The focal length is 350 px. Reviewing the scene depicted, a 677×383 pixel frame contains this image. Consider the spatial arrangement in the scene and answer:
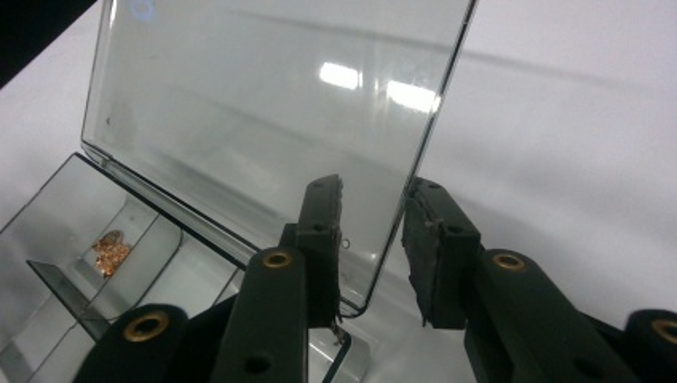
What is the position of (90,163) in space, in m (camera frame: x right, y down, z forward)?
(-0.127, -0.014, 0.176)

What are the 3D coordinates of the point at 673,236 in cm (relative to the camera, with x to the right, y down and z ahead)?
(12.6, 1.7, 13.0)

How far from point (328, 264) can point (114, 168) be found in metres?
0.144

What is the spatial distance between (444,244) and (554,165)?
113 mm

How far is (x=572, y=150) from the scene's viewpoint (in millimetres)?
156

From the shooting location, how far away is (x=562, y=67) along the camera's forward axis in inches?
6.95

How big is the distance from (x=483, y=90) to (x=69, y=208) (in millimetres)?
235

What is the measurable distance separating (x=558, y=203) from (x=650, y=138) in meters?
0.050

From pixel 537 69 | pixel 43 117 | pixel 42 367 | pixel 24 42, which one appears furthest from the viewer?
pixel 24 42

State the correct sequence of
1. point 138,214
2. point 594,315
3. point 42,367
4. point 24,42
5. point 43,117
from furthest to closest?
point 24,42 > point 43,117 > point 138,214 > point 42,367 > point 594,315

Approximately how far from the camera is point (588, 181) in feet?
0.485

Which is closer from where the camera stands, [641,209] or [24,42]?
[641,209]

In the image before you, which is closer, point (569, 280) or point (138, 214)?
point (569, 280)

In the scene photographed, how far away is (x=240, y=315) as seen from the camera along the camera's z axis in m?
0.056

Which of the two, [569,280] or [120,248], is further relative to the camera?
[120,248]

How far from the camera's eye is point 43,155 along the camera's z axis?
27.2 cm

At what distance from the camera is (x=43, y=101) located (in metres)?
0.311

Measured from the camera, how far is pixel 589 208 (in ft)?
0.468

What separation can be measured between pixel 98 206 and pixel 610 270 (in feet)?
0.843

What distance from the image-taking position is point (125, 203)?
0.714 ft

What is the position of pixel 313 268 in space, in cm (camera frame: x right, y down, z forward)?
(-0.5, 1.7, 7.6)

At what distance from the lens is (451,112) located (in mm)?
183
